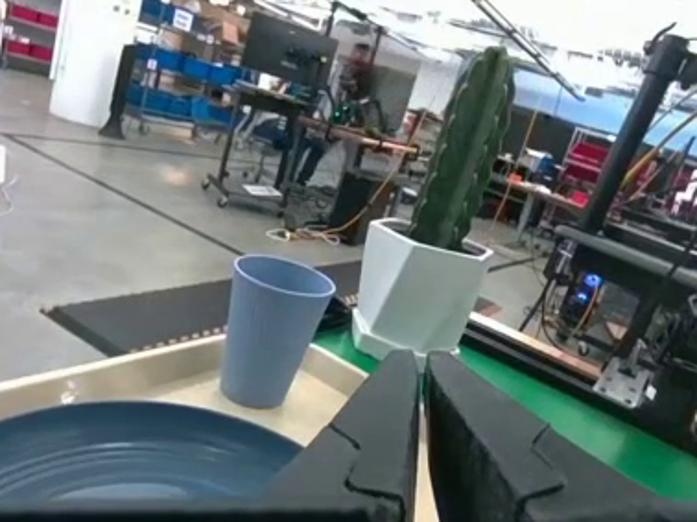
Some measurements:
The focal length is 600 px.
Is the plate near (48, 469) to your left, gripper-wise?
yes
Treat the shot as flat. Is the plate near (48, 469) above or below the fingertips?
below
